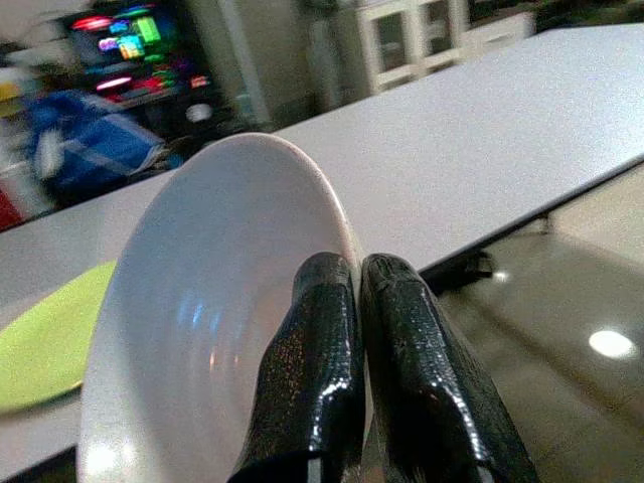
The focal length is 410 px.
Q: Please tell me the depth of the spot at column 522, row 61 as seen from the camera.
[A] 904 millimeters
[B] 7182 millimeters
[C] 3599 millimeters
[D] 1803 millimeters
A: A
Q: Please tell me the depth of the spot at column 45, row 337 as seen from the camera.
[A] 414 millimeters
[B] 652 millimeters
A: A
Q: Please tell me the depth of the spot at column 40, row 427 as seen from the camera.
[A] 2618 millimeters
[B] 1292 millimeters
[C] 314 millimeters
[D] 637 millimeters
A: C
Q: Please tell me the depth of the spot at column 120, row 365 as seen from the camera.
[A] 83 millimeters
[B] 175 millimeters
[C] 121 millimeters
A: B
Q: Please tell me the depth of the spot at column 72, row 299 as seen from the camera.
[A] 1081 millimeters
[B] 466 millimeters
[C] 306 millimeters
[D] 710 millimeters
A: B
